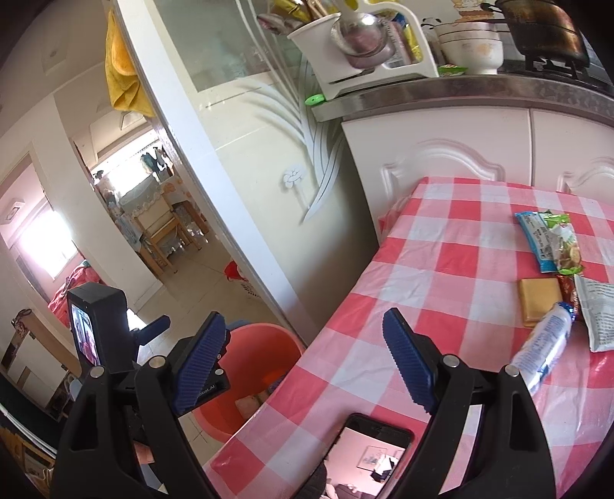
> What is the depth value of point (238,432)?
19.5 cm
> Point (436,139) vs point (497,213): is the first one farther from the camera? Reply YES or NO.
YES
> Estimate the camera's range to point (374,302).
26.6 cm
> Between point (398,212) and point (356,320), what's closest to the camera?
point (356,320)
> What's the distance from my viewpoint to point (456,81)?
24.2 cm
